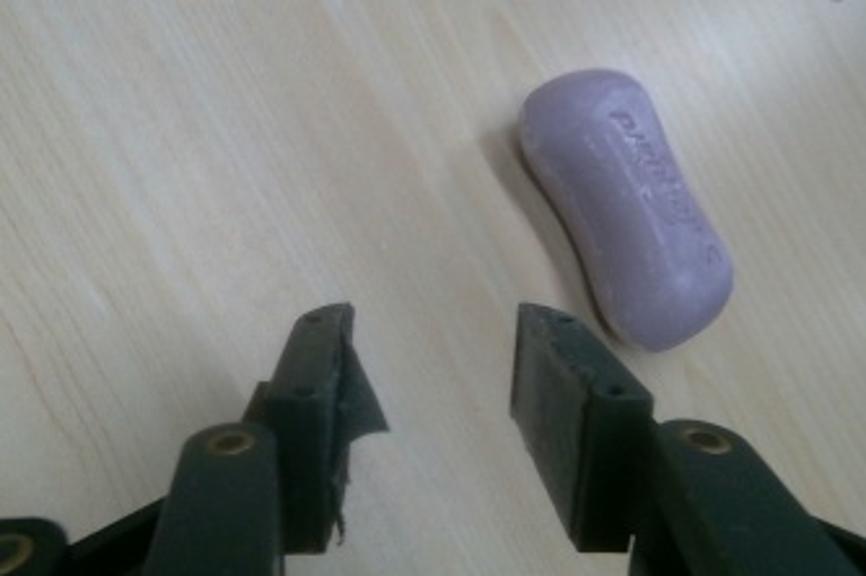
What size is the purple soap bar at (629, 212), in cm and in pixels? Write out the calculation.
Physical size ≈ 8.9 cm
Opposite edges: (562, 78), (691, 336)
Size in pixels = √((691 - 562)² + (336 - 78)²) = 288 px
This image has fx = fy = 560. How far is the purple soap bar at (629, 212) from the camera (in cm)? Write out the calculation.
Distance from the camera = focal length · physical size / size in pixels = 560 · 8.9 / 288 = 17.3 cm
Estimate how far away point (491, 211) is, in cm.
18.6
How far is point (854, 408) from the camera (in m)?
0.248
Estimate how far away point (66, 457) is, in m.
0.125
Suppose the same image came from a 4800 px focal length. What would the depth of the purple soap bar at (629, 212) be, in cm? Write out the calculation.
Distance from the camera = focal length · physical size / size in pixels = 4800 · 8.9 / 288 = 148.3 cm
